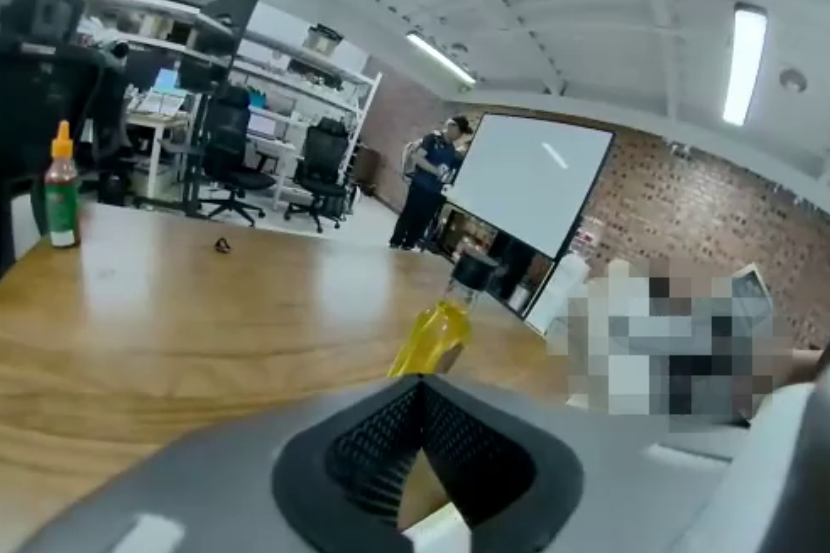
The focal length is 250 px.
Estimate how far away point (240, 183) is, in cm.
172.8
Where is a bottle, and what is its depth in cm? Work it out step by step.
Position in the image: (438, 339)
Edges: (425, 309), (468, 332)
Size in pixels = sqrt((468 - 425)^2 + (332 - 309)^2) = 49 px
Actual size: about 4.4 cm
Depth = focal length * actual size / size in pixels = 250 * 4.4 / 49 = 22.4 cm
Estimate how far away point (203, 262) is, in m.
0.328
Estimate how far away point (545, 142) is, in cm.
165.5
